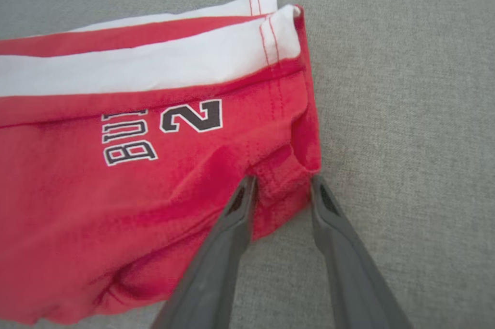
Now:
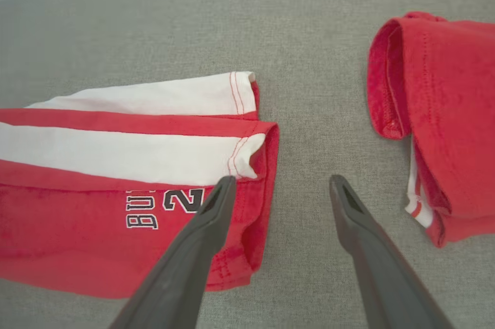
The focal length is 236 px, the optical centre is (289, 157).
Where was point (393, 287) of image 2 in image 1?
on the gripper
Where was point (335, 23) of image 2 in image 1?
out of view
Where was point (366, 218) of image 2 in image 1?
on the gripper
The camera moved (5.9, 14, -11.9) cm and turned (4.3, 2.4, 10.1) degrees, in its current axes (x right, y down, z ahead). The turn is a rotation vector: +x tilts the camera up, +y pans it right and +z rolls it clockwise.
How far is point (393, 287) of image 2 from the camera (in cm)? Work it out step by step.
In image 1: it moves with the camera, so can't triangulate
Depth by eye ~ 6.0 cm
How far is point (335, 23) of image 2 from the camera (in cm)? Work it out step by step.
In image 1: out of view, so can't triangulate
Depth by eye ~ 21.1 cm
